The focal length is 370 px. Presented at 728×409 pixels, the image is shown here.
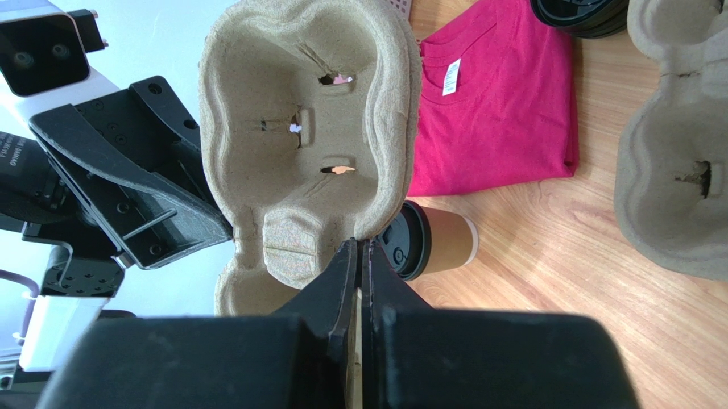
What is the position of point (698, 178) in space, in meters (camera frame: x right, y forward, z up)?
(0.195, 0.208, 0.014)

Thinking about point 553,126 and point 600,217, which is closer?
point 600,217

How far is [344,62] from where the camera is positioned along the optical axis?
0.533 feet

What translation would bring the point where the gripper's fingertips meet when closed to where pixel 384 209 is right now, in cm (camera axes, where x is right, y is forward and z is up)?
(1.0, -1.0, 1.5)

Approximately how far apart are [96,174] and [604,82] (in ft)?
1.250

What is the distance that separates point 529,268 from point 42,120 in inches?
15.57

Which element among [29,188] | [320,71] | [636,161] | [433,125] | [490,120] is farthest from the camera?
[433,125]

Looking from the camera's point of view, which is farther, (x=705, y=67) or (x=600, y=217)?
(x=600, y=217)

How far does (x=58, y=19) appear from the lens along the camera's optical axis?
0.656ft

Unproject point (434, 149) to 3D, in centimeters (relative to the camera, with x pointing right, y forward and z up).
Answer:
(9.7, 47.5, 6.9)

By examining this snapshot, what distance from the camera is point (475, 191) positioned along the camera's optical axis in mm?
434

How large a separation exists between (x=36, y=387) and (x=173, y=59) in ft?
1.902

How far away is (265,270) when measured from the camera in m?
0.179

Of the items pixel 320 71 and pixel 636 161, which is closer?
pixel 320 71

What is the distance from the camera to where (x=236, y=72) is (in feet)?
0.528

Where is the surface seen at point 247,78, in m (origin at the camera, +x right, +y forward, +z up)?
(-0.050, 0.164, 0.056)

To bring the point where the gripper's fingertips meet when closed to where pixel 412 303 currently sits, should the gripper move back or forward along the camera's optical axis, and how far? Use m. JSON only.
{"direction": "back", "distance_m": 0.067}

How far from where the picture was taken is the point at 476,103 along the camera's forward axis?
1.365 ft

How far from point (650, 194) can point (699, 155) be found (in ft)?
0.130

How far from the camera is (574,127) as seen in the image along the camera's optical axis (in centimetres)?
33.0

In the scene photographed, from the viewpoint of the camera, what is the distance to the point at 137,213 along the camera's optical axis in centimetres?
21.2

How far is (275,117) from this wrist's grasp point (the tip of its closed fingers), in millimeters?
75

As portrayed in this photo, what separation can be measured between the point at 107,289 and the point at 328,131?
28.7 centimetres

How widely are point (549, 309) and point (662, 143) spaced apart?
0.645ft

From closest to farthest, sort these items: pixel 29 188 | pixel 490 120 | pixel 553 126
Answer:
pixel 29 188
pixel 553 126
pixel 490 120

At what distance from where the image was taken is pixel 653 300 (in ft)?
0.899

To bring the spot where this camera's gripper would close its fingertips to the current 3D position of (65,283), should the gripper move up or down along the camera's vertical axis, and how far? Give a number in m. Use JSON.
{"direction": "down", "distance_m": 0.052}
